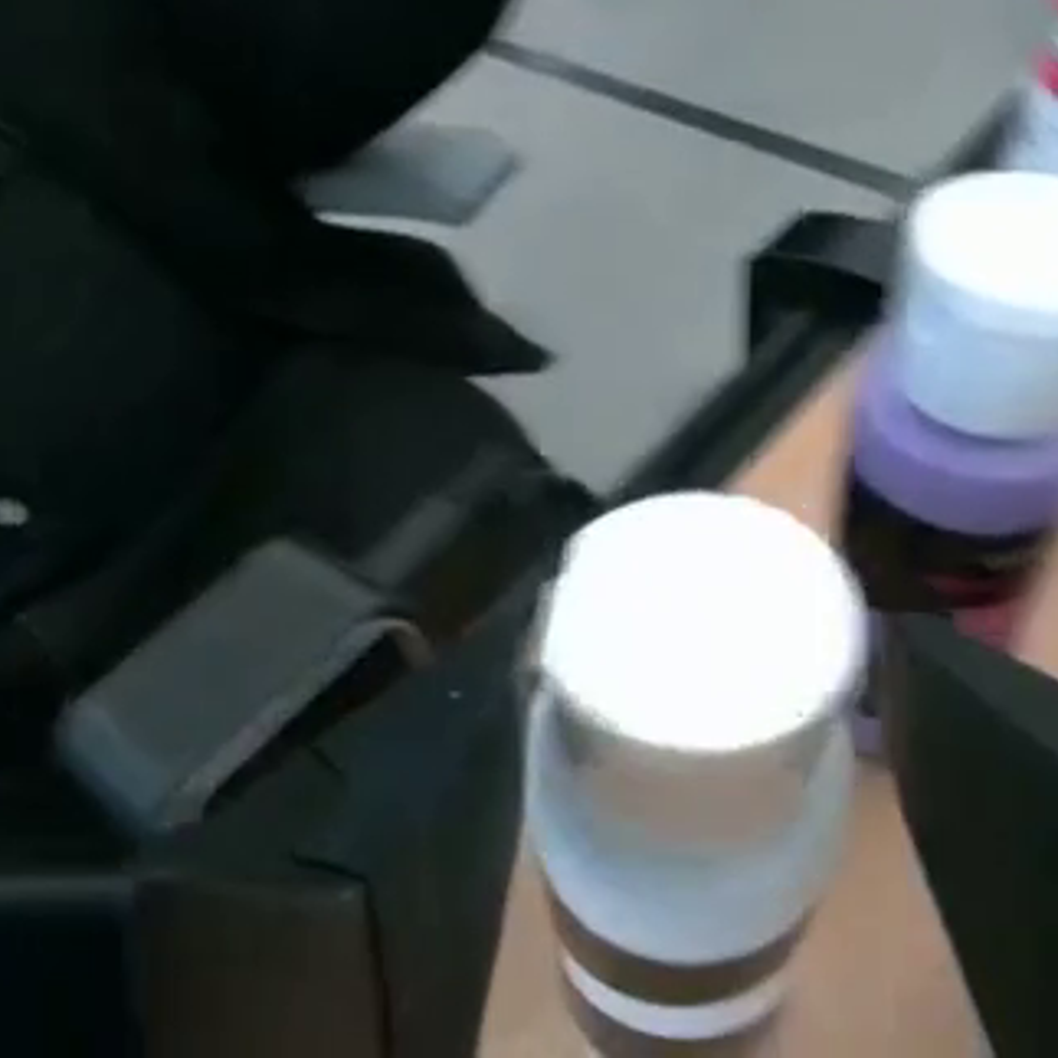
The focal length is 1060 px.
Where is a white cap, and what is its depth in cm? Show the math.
Pixel: (1026, 273)
Endpoints: (1014, 436), (1037, 175)
Size in pixels = sqrt((1037 - 1014)^2 + (436 - 175)^2) = 262 px
Real size ≈ 3.2 cm
Distance from the camera = focal length * real size / size in pixels = 1060 * 3.2 / 262 = 12.9 cm
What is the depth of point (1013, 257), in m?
0.121
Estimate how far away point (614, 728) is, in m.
0.082
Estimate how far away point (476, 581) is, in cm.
18.4
